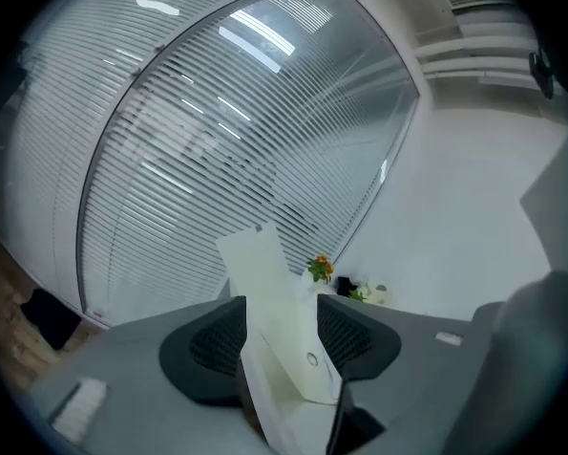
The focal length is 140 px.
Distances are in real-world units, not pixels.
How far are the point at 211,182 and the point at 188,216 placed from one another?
13.3cm

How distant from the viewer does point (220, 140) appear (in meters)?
0.371

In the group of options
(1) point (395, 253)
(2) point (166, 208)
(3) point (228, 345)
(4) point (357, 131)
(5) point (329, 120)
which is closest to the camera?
(3) point (228, 345)

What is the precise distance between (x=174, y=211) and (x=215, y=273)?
27.4 cm

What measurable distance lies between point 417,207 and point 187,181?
115.8cm

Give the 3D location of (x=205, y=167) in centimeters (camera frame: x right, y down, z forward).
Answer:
(-23.5, -17.9, 38.3)

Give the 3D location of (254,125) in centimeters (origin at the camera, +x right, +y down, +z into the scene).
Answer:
(-9.3, -32.1, 39.2)

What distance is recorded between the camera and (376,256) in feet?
2.677

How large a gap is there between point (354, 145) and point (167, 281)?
973mm

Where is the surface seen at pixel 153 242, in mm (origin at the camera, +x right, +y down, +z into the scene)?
(-435, 51, 382)

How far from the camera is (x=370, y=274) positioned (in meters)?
0.790

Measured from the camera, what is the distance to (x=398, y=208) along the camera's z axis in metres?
0.798

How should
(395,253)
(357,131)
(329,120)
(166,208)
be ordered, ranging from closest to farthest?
(166,208) < (329,120) < (357,131) < (395,253)

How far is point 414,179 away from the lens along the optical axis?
2.447ft

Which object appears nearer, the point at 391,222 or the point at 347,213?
the point at 347,213

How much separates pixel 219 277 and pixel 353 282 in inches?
29.86

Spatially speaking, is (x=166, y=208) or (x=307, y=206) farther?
(x=307, y=206)

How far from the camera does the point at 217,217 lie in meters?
0.453

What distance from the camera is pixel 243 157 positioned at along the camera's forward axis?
0.418 metres

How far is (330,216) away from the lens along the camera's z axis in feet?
2.163

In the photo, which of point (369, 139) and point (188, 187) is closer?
point (188, 187)

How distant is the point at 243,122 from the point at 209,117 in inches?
4.13

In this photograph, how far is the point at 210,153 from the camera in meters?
0.373
